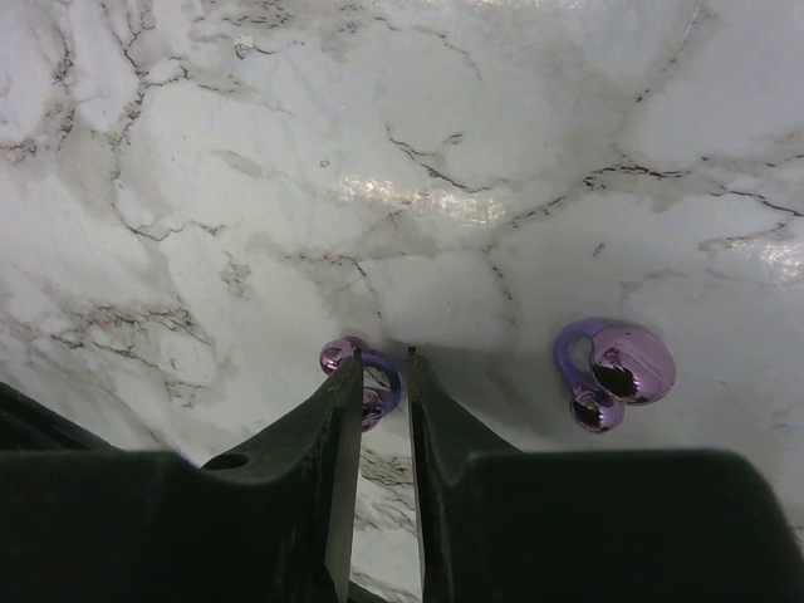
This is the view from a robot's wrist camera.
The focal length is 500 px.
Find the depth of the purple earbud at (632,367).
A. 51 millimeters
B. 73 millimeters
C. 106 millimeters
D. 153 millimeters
C
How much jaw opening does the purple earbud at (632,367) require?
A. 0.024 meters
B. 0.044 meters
A
